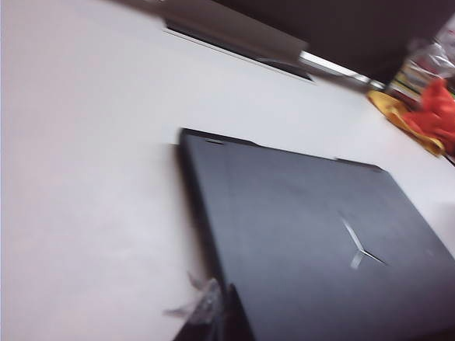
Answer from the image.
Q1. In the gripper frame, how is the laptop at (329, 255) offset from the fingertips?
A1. Right 8.3 centimetres, down 18.5 centimetres and forward 20.2 centimetres.

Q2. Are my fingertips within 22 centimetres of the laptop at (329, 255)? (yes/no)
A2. No.

